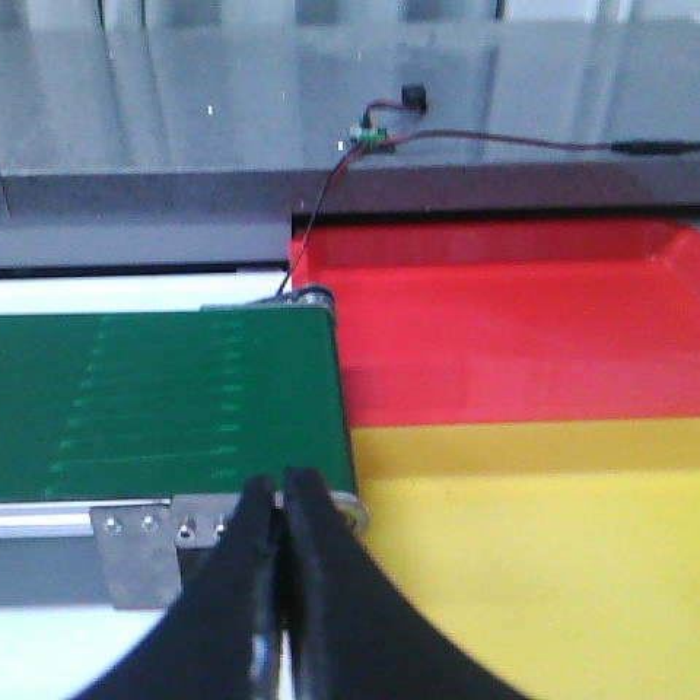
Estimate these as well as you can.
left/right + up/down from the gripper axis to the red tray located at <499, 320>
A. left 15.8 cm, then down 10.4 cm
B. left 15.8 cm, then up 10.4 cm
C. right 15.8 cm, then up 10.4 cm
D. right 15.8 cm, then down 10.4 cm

D.

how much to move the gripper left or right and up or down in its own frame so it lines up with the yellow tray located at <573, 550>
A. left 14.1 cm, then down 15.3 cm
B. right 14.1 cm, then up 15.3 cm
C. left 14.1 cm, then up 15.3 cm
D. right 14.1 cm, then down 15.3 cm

D.

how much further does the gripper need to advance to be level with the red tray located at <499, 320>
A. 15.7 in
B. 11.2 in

A.

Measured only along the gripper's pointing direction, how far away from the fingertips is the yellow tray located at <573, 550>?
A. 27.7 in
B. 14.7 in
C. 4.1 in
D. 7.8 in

D.

